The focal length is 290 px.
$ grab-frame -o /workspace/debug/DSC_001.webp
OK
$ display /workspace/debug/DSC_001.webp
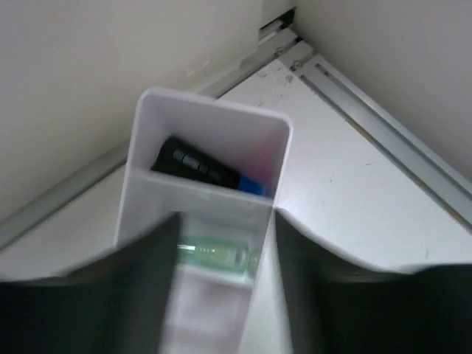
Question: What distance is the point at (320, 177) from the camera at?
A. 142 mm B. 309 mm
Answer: B

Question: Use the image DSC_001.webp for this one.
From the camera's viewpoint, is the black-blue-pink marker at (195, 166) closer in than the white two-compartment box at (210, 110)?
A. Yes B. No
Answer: B

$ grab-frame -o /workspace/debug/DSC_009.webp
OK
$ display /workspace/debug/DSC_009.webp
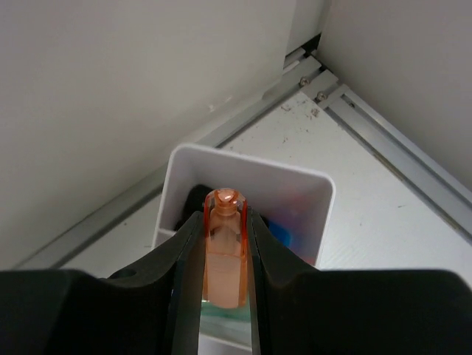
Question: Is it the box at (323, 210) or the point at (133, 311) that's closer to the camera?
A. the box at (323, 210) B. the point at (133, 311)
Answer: B

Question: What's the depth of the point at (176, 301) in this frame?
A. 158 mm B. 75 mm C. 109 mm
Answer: B

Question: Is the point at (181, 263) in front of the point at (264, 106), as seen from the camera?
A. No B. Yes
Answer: B

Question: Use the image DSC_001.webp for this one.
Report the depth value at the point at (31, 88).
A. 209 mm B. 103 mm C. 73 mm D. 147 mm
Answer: A

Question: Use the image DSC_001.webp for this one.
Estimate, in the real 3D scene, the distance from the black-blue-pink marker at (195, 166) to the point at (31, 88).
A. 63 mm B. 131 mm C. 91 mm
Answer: B

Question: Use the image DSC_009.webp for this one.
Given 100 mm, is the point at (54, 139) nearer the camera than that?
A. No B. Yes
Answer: A

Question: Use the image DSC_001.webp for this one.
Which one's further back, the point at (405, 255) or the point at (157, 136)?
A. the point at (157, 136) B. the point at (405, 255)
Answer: B

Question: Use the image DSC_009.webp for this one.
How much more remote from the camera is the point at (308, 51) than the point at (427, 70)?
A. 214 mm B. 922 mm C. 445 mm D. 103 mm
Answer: D

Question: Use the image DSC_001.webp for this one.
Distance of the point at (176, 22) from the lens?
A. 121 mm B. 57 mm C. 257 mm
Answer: C

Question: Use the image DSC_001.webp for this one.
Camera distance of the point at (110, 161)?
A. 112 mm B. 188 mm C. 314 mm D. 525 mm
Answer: C

